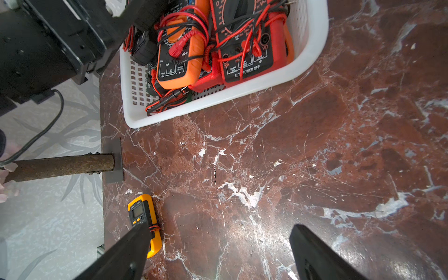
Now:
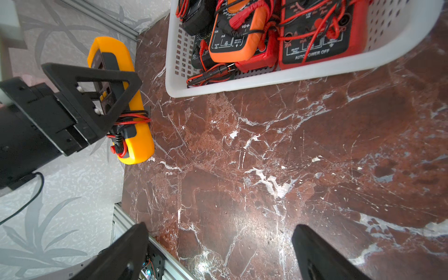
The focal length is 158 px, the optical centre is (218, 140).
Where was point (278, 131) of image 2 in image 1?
[241, 142]
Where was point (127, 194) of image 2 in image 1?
[109, 234]
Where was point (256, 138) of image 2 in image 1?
[223, 153]
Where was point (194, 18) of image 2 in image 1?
[141, 50]
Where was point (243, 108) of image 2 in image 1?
[206, 126]
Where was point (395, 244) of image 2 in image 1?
[357, 230]
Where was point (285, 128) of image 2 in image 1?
[246, 138]
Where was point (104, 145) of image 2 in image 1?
[77, 187]
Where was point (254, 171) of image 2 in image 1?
[226, 185]
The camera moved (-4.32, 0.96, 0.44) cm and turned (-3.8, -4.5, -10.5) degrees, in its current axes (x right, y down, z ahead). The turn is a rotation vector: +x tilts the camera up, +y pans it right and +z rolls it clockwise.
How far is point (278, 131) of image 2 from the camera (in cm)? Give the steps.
In image 1: (241, 142)
Lens distortion: small
Without the rotation = (241, 142) rotated by (3.8, 4.5, 10.5) degrees = (254, 137)
Parallax in x = 254 - 278 = -24 px
Pixels from centre = 254 - 218 = 36 px
Depth = (focal length · move right - pixels from centre · move ahead) / parallax = (158 · (-4.32) - 36 · 0.44) / (-24) = (-682.56 - 15.84) / (-24) = -698.4 / (-24) = 29.1 cm
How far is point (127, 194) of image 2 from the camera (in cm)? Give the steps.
In image 1: (109, 234)
Lens distortion: small, but non-square pixels can throw off triangulation
Depth ≈ 65.2 cm
